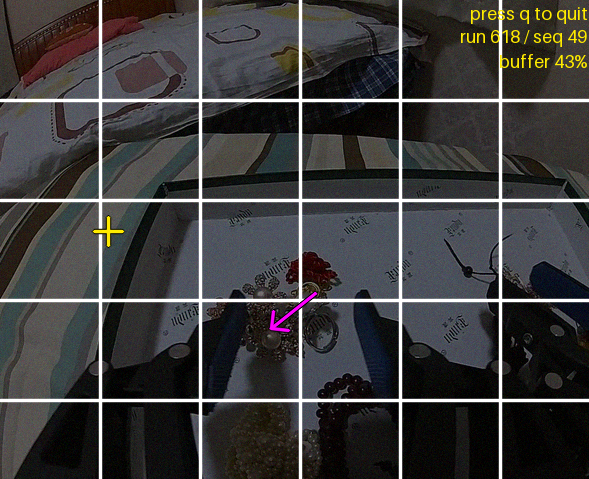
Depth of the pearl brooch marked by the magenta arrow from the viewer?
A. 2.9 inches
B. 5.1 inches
B.
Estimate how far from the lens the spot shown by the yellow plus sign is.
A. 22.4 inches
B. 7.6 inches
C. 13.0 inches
B.
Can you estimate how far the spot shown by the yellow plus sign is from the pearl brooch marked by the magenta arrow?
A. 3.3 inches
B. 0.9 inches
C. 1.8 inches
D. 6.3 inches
D.
